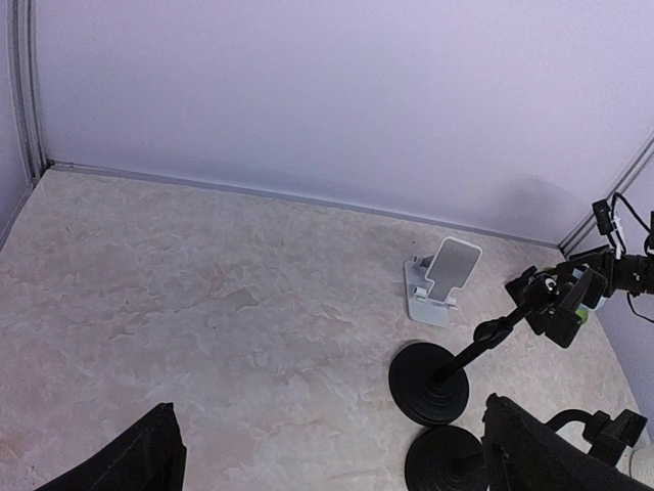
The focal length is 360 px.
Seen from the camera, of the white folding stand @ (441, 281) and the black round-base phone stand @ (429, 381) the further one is the white folding stand.
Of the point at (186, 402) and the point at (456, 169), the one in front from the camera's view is the point at (186, 402).
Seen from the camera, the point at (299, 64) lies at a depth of 44.2cm.
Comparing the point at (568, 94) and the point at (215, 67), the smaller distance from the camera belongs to the point at (215, 67).
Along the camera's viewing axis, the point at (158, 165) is 52.2cm out.
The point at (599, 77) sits 47.8cm from the camera.
